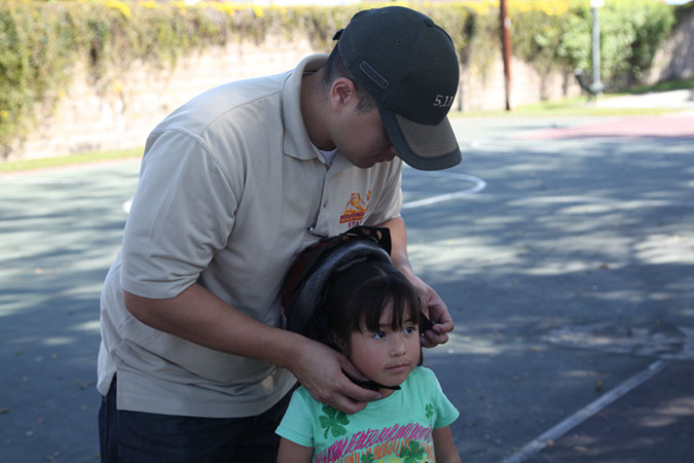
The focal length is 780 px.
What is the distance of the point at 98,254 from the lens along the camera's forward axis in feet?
28.2

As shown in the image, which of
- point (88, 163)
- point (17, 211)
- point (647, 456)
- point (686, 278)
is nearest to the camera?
point (647, 456)

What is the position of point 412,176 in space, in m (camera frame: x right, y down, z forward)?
(1.18, -0.99, 13.98)

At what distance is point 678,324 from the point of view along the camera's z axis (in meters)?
5.66

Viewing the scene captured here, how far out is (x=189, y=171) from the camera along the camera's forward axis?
1.95 m

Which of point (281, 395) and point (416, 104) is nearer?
point (416, 104)

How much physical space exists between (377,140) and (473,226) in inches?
289

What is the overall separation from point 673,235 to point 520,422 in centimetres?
482

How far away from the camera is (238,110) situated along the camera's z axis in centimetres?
210

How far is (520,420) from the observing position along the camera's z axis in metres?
4.34

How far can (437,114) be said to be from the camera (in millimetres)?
2145

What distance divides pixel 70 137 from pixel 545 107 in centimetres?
1758

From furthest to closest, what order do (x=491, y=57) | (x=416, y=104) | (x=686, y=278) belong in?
(x=491, y=57) → (x=686, y=278) → (x=416, y=104)

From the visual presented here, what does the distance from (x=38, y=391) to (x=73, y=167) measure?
1328 centimetres

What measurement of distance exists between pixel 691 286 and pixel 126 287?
5681mm

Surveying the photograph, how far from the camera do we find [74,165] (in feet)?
58.2

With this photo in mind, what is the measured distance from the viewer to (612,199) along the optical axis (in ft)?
34.3

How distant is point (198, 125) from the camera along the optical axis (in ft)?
6.55

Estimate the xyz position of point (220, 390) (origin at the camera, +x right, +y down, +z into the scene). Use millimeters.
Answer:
(-378, 475, 2328)

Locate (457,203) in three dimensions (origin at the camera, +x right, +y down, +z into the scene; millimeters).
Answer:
(1550, -398, 10969)

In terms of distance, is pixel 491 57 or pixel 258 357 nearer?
pixel 258 357

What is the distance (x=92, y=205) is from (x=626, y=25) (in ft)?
91.8

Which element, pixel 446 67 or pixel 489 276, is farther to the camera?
pixel 489 276
